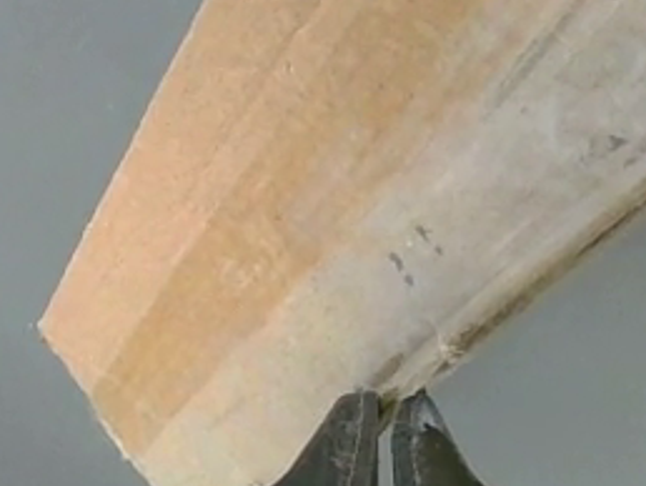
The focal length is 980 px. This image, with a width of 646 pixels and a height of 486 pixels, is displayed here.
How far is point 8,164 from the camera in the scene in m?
0.480

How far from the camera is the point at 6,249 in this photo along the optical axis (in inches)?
18.93

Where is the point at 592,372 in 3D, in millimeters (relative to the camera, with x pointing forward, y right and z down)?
(353, 99, 47)

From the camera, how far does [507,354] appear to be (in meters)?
0.368

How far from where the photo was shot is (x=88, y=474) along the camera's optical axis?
45.7 cm

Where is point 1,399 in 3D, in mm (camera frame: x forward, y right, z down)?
(481, -157, 77)

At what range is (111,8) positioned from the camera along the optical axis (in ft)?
1.485

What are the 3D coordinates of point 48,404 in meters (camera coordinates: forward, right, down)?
(0.468, -0.130, 0.077)

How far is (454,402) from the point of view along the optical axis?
0.377m

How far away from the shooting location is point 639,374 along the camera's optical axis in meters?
0.345

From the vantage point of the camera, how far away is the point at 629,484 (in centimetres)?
34.6

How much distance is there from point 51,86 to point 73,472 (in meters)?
0.181

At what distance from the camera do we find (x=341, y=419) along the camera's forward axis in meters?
0.129
